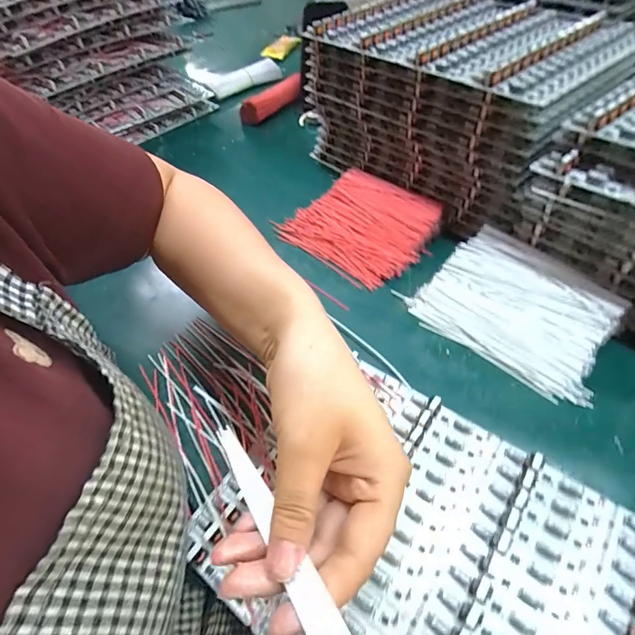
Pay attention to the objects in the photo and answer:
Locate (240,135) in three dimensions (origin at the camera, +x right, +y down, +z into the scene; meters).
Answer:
(-0.135, -0.320, 0.675)

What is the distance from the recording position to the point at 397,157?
45.0cm

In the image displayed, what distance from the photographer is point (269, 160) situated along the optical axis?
2.106ft

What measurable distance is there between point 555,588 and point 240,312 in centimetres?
24.8

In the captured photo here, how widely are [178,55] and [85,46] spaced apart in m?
0.14

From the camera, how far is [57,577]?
14.8 cm

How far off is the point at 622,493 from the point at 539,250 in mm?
213

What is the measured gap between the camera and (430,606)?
0.23 meters

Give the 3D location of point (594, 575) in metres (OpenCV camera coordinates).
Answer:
(0.165, 0.154, 0.230)

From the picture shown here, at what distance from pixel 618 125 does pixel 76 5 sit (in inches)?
25.30

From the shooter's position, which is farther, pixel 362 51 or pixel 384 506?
pixel 362 51

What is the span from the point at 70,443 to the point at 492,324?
0.33 metres

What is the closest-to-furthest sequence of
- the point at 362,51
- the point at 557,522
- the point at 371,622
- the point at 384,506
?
the point at 384,506 → the point at 371,622 → the point at 557,522 → the point at 362,51

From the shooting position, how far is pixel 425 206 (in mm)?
436

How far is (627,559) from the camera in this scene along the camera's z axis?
233 millimetres

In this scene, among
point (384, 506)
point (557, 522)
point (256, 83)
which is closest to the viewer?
point (384, 506)

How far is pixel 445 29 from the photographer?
0.41m

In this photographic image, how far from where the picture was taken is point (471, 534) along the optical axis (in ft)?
0.82

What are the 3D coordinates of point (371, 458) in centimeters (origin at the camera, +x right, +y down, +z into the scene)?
(2.3, 5.9, 16.1)

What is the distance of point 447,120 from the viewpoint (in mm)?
370

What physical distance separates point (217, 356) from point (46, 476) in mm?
209

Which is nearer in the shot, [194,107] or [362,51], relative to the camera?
[362,51]

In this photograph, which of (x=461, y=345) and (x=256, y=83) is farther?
(x=256, y=83)
